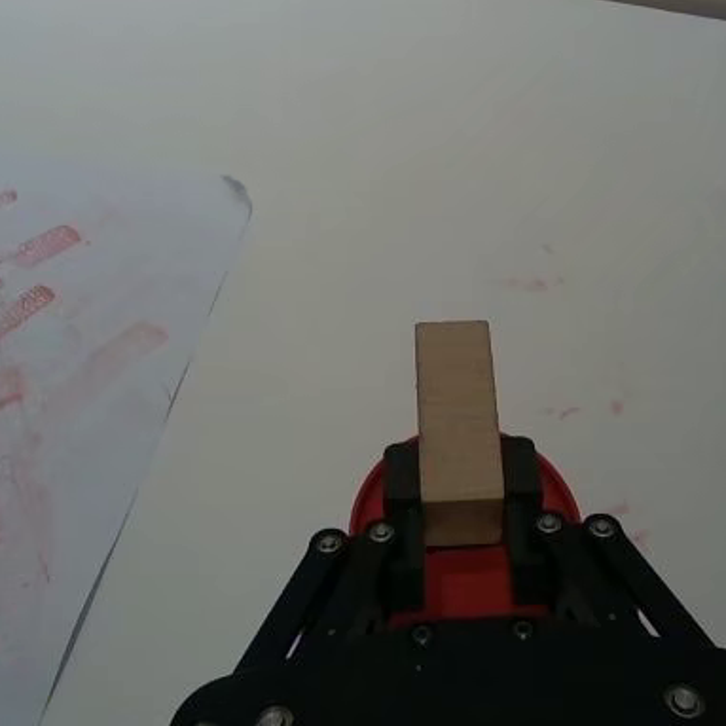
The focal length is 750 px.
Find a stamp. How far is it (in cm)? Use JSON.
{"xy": [459, 427], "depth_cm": 16.2}
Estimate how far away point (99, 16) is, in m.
0.350
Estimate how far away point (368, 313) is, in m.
0.255
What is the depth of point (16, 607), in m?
0.195
